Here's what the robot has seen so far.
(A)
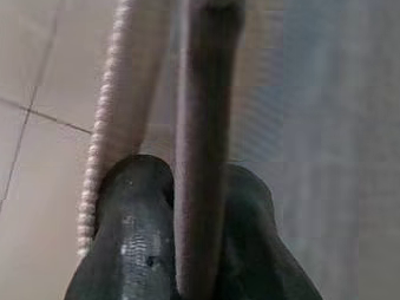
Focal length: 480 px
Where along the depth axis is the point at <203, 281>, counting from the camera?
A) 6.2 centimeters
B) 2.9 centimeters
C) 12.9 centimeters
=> A
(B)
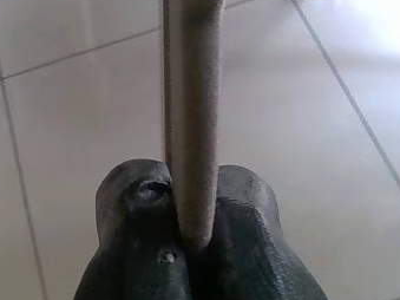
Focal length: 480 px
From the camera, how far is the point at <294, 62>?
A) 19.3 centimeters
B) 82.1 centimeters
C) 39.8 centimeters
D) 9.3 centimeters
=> B
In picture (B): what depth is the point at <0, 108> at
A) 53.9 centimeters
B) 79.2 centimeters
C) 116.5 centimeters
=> B
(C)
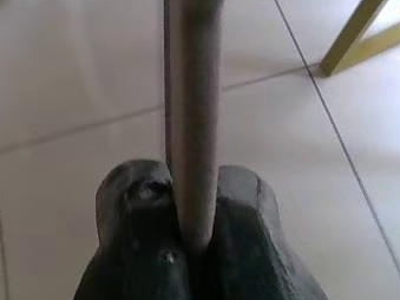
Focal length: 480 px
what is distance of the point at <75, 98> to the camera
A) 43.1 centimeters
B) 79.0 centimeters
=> B
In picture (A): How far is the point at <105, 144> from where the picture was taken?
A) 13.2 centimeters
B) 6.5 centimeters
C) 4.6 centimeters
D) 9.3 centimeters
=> D
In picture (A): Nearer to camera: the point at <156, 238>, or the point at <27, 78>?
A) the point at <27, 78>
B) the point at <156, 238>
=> B
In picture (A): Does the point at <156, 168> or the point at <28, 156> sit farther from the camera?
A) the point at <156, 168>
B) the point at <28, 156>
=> B
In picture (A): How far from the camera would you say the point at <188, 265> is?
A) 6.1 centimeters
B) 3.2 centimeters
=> A
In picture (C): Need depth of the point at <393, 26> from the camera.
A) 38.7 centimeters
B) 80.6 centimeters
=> B
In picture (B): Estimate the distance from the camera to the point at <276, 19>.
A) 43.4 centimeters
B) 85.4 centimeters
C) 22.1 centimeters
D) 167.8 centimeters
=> B
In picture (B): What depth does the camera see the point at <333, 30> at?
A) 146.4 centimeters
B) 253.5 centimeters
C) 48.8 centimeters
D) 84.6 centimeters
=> D
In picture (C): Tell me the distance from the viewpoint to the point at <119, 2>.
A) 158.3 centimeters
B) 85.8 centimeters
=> B
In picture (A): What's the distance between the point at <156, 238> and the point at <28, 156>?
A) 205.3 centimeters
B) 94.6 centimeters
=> B
